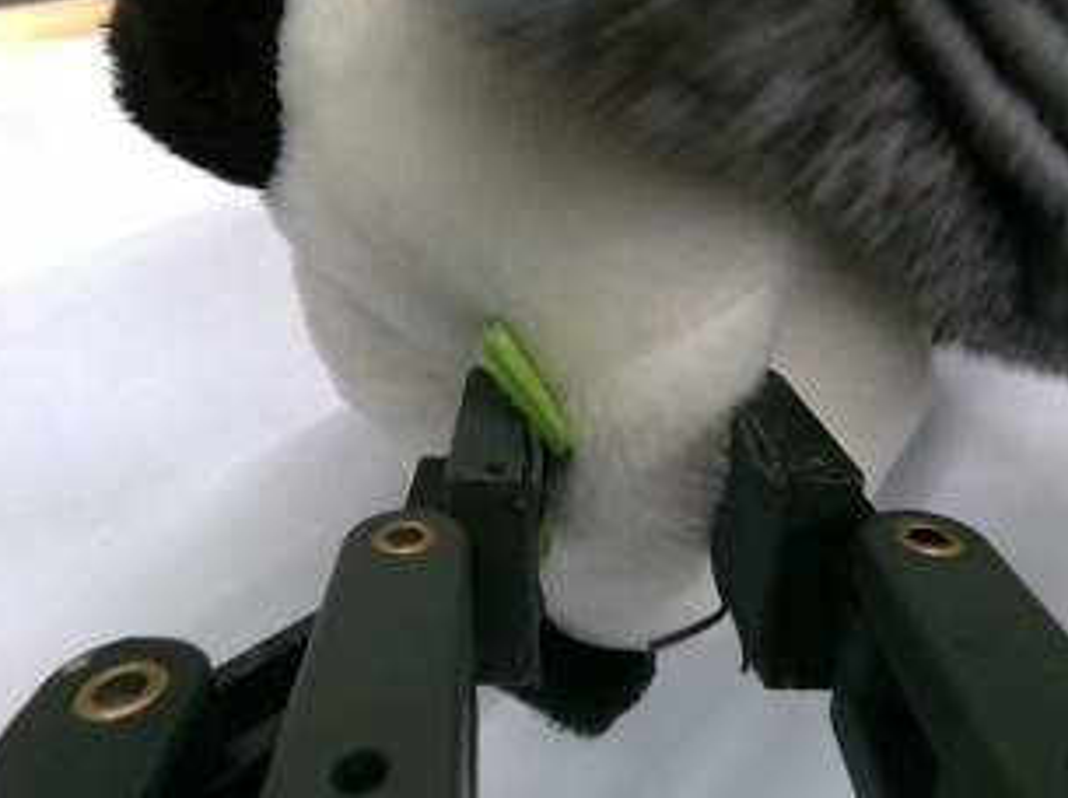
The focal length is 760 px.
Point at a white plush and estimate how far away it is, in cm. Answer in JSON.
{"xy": [474, 211], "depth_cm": 10.8}
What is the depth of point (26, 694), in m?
0.147
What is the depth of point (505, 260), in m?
0.110
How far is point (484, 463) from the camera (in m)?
0.081
